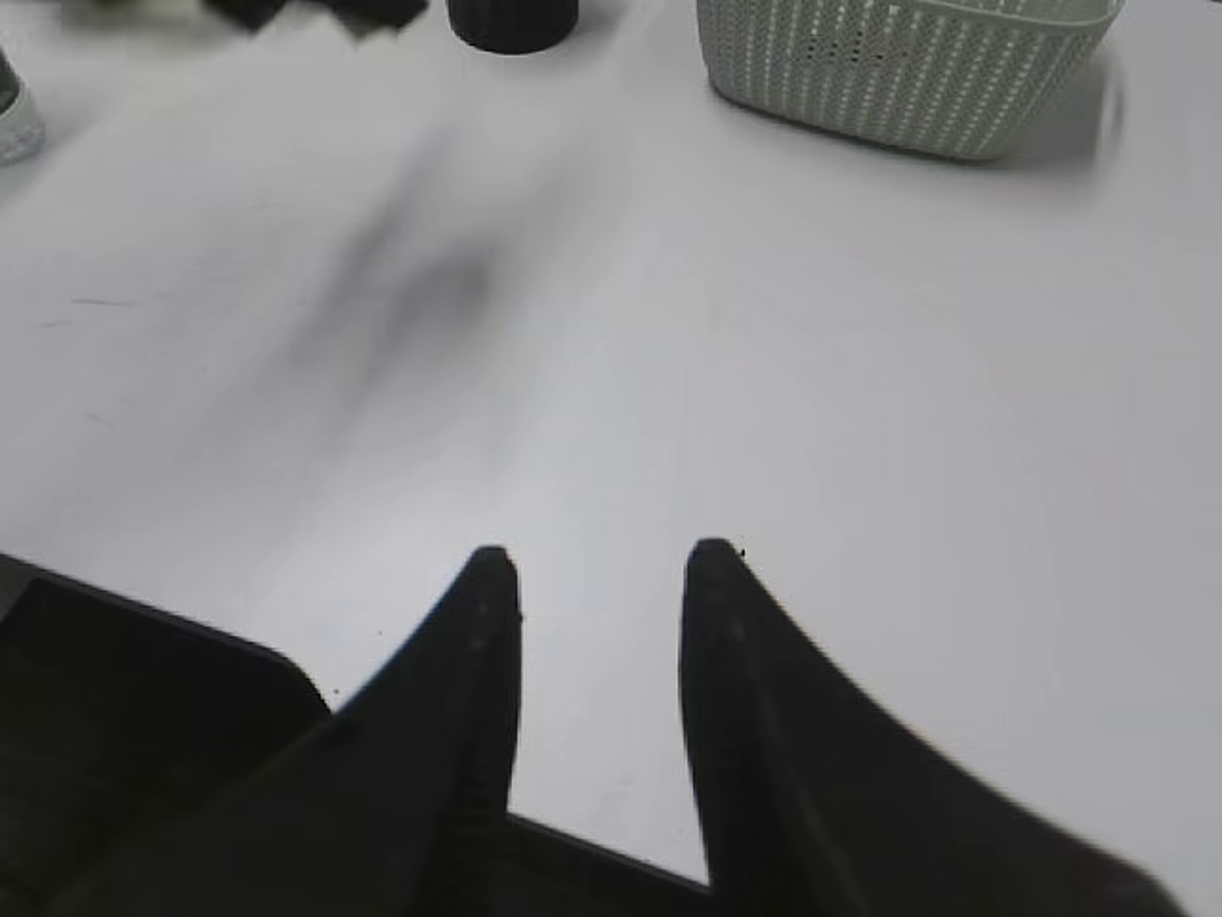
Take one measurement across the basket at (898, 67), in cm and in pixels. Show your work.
Real size: about 16.9 cm
Opposite edges: (709, 81), (1066, 81)
Size in pixels = 1066 - 709 = 357 px
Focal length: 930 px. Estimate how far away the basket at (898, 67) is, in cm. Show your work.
Distance = focal length * real size / size in pixels = 930 * 16.9 / 357 = 44.0 cm
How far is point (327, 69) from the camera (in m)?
0.504
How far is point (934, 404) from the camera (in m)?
0.391
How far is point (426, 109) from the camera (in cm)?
48.8
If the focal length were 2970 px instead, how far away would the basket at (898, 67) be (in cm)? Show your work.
Distance = focal length * real size / size in pixels = 2970 * 16.9 / 357 = 140.6 cm
